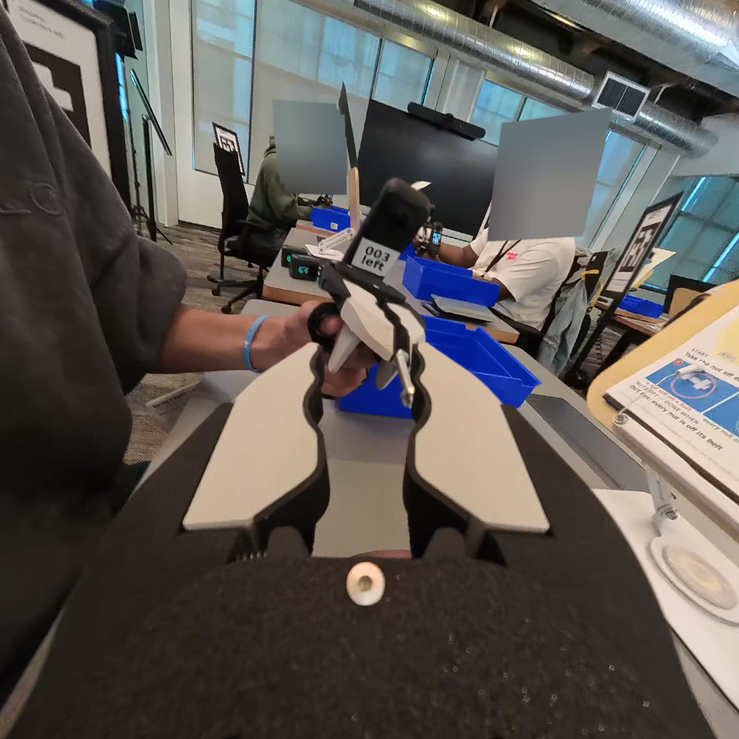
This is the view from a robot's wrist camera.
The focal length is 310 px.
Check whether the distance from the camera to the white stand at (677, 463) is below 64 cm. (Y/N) Y.
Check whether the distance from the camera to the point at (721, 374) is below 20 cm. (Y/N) N.
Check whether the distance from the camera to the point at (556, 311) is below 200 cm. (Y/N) Y.
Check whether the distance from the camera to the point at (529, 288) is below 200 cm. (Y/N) Y.
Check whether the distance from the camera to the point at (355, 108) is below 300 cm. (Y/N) N.
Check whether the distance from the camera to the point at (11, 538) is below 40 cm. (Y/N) Y.
